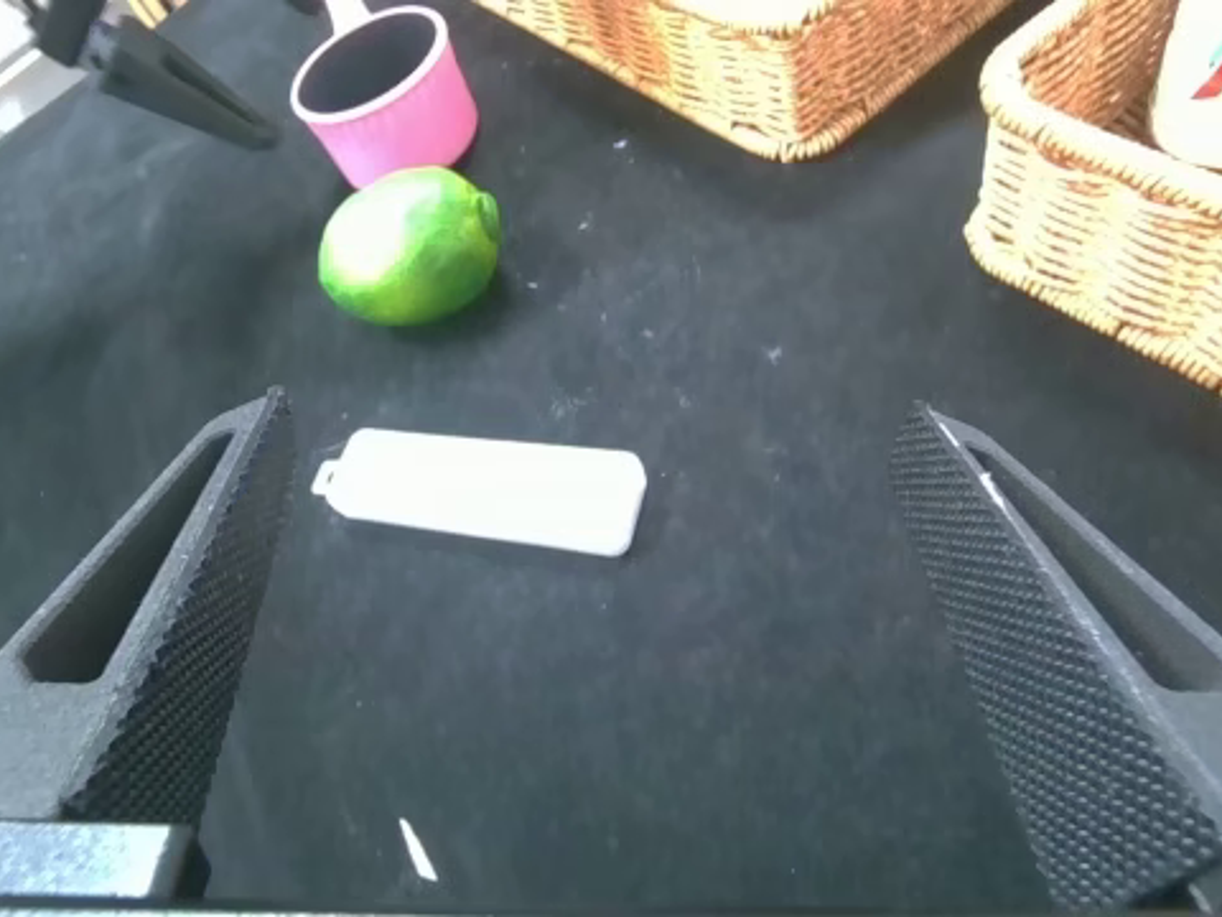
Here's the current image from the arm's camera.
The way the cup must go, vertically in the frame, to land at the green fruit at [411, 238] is down.
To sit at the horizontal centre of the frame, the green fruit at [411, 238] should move right.
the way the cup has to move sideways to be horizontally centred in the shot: right.
